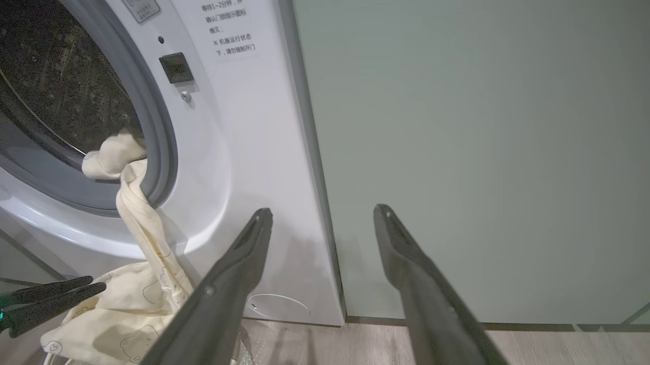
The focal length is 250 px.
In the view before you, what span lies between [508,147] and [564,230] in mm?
136

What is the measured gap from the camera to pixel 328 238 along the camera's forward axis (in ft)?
1.001

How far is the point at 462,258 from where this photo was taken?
28.9cm

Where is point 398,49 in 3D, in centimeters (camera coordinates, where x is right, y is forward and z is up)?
(4.9, 16.1, 8.8)

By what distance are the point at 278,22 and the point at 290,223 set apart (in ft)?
0.650

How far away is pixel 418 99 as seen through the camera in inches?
7.11

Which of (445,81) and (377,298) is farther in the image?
(377,298)

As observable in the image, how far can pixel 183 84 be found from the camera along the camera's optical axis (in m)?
0.214

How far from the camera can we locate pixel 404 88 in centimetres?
17.7

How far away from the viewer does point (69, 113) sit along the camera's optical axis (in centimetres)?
42.6

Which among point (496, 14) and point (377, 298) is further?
point (377, 298)

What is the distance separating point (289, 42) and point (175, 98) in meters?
0.126

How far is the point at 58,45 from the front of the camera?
425mm

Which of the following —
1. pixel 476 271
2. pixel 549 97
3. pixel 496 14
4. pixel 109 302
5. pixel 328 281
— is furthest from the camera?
pixel 109 302

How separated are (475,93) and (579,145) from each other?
102 millimetres

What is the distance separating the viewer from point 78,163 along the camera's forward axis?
1.272 ft

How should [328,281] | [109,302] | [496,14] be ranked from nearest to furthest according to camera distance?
1. [496,14]
2. [328,281]
3. [109,302]

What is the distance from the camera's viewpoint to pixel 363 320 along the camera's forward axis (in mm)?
495

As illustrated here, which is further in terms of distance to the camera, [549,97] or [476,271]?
[476,271]

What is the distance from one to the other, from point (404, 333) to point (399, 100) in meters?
0.461

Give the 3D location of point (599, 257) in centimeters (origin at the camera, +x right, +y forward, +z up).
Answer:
(31.5, 26.5, -8.5)

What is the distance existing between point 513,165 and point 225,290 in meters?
0.237

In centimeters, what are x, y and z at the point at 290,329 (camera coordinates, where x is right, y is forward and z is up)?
(-6.7, 49.7, -29.7)
